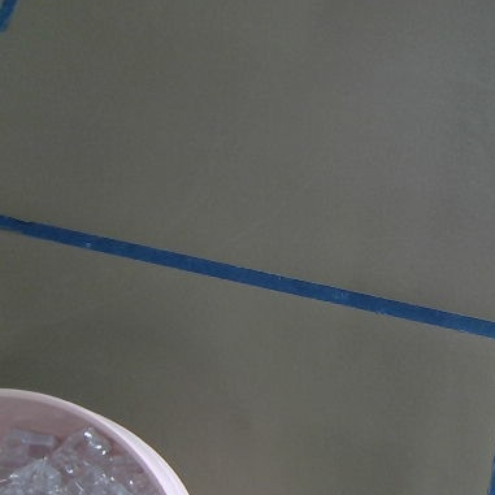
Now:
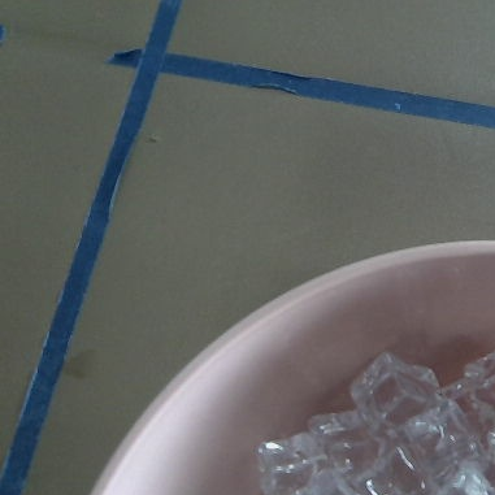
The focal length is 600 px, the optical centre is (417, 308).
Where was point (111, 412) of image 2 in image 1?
out of view
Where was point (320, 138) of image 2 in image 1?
[34, 266]
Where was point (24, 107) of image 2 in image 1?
out of view
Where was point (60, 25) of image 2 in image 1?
out of view
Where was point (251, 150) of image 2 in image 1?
out of view
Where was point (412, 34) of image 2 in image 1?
[104, 192]
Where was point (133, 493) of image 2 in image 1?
out of view
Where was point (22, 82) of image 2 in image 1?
out of view
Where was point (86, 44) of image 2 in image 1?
out of view
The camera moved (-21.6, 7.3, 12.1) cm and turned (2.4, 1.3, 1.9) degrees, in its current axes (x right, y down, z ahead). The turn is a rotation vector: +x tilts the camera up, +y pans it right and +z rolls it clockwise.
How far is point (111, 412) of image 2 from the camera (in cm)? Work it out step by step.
Match in image 1: out of view, so can't triangulate
Depth by eye ≈ 23.9 cm
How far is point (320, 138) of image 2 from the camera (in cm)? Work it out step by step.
Match in image 1: (34, 266)
Lens distortion: small
Corrected for the turn = (34, 266) rotated by (-2.4, -1.3, -1.9) degrees = (14, 304)
Shift in x = 14 - 320 = -306 px
Pixels from centre = 14 - 417 = -403 px
Depth = (focal length × move right - pixels from centre × move ahead) / shift = (600 × (-21.6) - (-403) × 12.1) / (-306) = (-12960 - (-4876.3)) / (-306) = -8083.7 / (-306) = 26.4 cm
